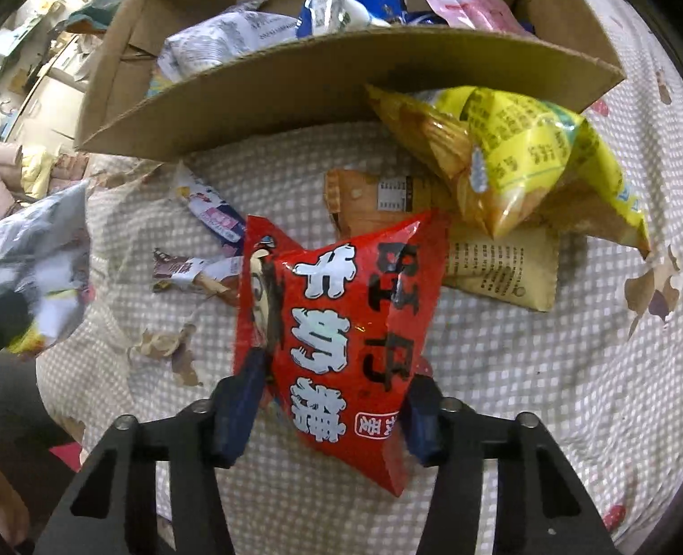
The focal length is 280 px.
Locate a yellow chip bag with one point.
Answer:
(517, 154)

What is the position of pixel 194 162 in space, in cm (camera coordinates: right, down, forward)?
(-9.6, -7.7, 15.3)

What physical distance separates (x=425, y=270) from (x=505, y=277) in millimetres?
48

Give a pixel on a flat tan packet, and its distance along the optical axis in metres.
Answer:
(495, 262), 0.097 metres

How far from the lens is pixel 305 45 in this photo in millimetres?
62

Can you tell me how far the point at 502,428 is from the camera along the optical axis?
0.064 meters

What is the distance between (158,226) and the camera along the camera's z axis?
0.153 metres

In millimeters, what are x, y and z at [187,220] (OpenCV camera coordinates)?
(-92, -35, 147)

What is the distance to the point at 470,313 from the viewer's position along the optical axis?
0.111 meters

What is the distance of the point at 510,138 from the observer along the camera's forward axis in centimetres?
5.0

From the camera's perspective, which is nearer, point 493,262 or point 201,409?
point 201,409

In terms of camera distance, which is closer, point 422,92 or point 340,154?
point 422,92

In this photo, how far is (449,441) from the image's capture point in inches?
2.46

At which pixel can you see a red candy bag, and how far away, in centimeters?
(351,321), 7.5 centimeters

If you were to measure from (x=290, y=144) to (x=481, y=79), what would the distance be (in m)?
0.100

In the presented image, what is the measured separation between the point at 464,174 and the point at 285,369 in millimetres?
82

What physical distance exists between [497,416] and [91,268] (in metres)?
0.342

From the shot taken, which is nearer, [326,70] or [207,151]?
[326,70]

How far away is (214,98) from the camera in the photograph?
0.296ft

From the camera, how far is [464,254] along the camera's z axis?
0.331 ft
